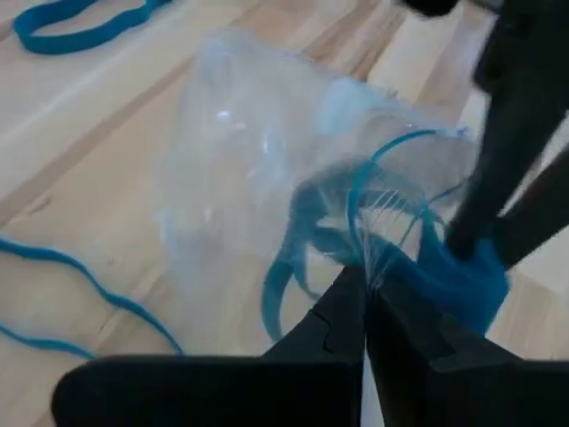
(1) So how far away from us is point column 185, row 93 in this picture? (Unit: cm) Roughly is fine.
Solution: 31
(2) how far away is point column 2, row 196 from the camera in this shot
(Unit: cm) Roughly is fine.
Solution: 25
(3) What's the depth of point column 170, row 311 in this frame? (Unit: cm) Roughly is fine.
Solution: 23
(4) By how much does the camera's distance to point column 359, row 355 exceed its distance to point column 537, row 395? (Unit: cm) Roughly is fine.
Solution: 3
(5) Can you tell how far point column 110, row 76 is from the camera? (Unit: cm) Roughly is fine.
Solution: 31
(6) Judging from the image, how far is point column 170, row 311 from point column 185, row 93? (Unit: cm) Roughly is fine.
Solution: 17
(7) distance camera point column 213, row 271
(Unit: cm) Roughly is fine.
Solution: 25
